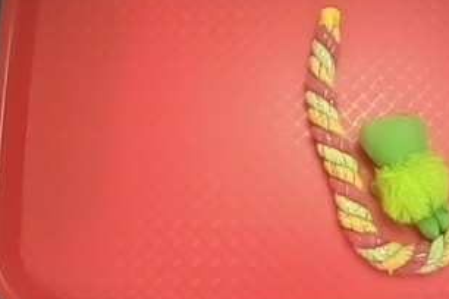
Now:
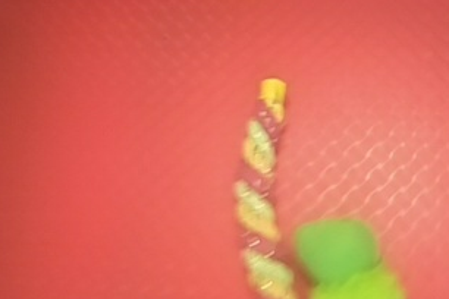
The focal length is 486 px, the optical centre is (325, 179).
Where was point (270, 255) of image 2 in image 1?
[340, 148]
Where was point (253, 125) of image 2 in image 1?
[317, 46]
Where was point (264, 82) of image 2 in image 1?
[323, 11]
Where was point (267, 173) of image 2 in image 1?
[331, 84]
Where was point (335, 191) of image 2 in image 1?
[385, 98]
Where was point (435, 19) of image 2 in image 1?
out of view
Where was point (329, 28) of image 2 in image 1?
out of view
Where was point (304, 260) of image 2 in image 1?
[367, 150]
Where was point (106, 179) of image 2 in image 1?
[192, 96]
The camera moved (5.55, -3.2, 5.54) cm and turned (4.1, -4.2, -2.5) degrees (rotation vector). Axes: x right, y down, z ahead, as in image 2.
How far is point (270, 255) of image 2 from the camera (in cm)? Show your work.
In image 1: (340, 148)
Lens distortion: small
Without the rotation = (340, 148) rotated by (-4.1, 4.2, 2.5) degrees = (376, 184)
Parallax in x = 376 - 270 = 106 px
Pixels from centre = 376 - 325 = 51 px
Depth = (focal length * move right - pixels from centre * move ahead) / parallax = (486 * 5.55 - 51 * 5.54) / 106 = (2697.3 - 282.54) / 106 = 2414.76 / 106 = 22.8 cm
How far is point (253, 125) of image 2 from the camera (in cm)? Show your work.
In image 1: (317, 46)
Lens distortion: small
Without the rotation = (317, 46) rotated by (-4.1, 4.2, 2.5) degrees = (357, 83)
Parallax in x = 357 - 253 = 104 px
Pixels from centre = 357 - 325 = 32 px
Depth = (focal length * move right - pixels from centre * move ahead) / parallax = (486 * 5.55 - 32 * 5.54) / 104 = (2697.3 - 177.28) / 104 = 2520.02 / 104 = 24.2 cm
